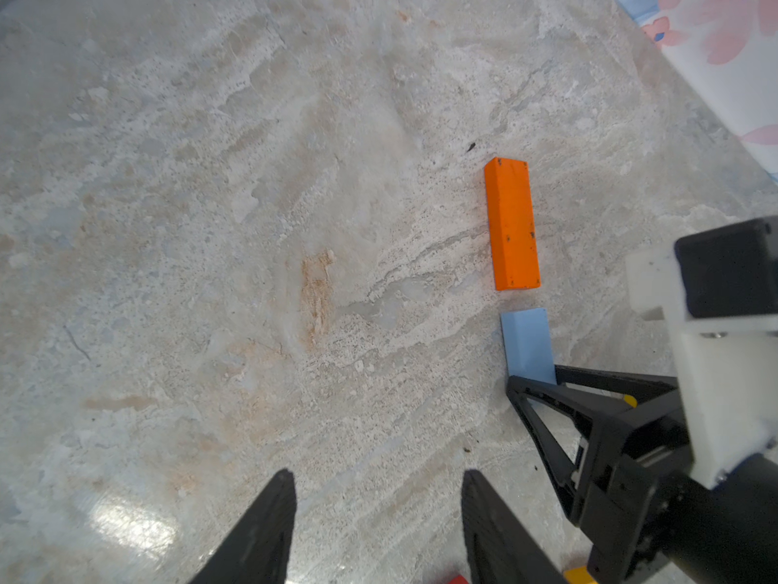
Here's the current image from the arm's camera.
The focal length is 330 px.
Can you tell whether the orange block near (505, 173) is broader than 2 centimetres?

yes

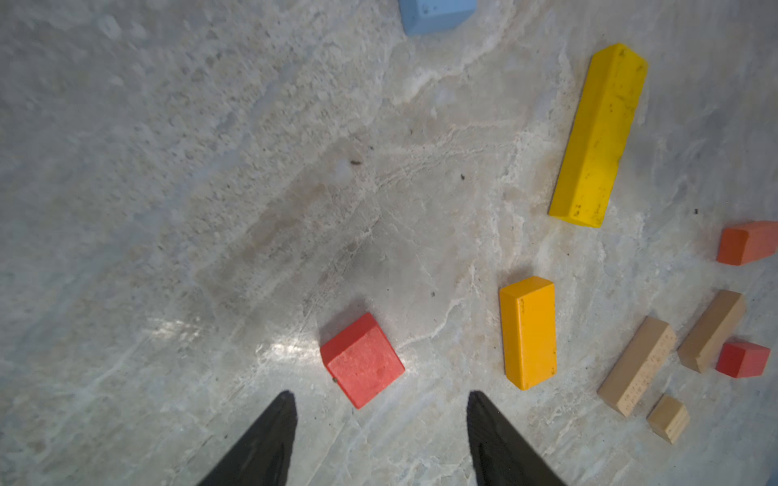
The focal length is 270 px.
Can you tell whether the yellow block near (620, 68) is broader than 8 centimetres?

no

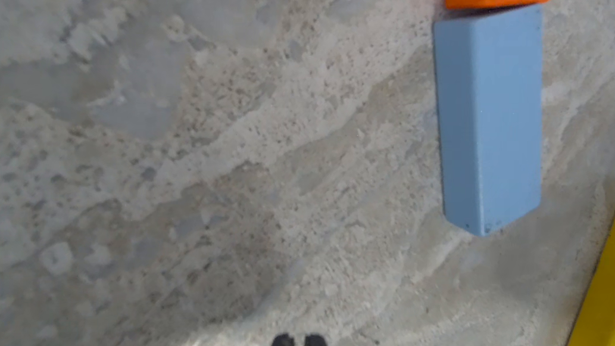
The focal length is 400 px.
Can you tell whether the blue block near (489, 49) is broader than 1.7 centimetres?

yes

